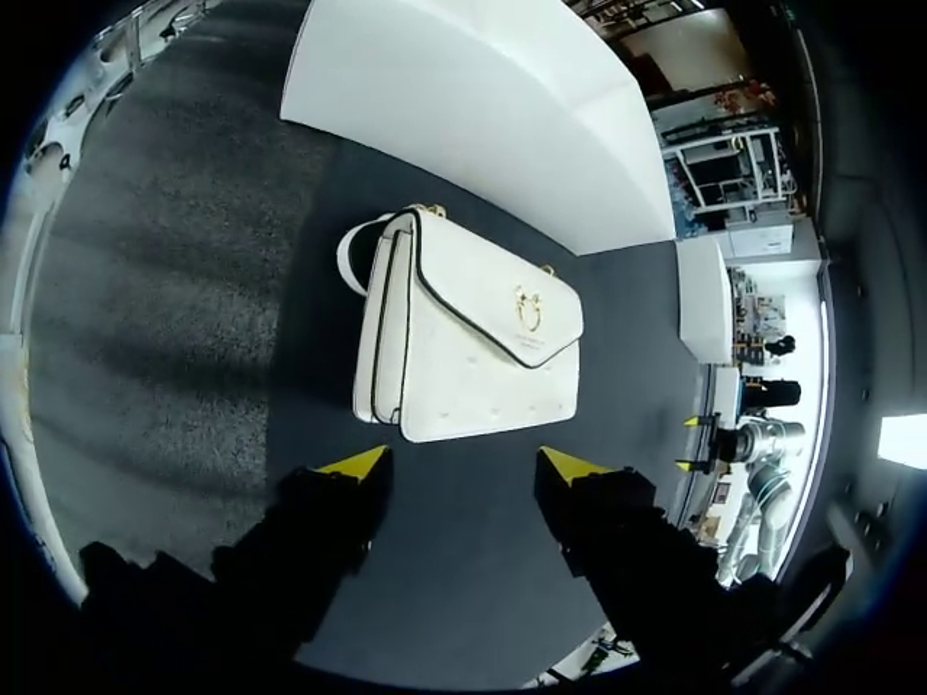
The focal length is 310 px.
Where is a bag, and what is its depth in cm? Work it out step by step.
Location: (471, 340)
Endpoints: (464, 437), (473, 233)
Size in pixels = sqrt((473 - 464)^2 + (437 - 233)^2) = 204 px
Physical size ≈ 12.9 cm
Depth = focal length * physical size / size in pixels = 310 * 12.9 / 204 = 19.6 cm
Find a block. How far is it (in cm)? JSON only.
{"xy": [477, 103], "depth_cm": 15.9}
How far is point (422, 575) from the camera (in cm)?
24.6
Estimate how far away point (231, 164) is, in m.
0.152
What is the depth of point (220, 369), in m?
0.160
